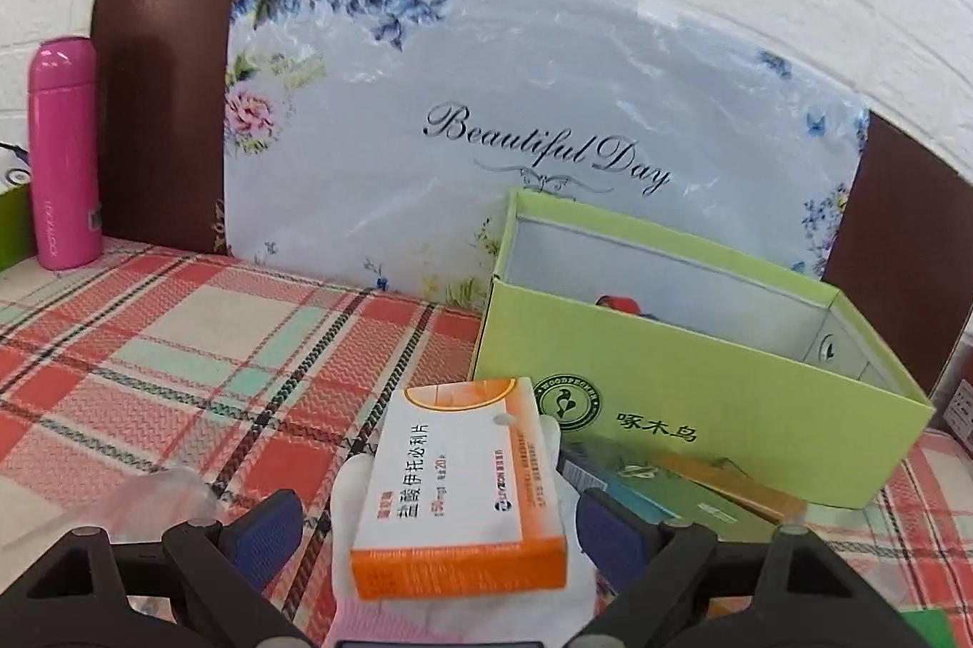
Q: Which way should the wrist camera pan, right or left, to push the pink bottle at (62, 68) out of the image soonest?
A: right
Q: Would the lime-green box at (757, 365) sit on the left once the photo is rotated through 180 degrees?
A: yes
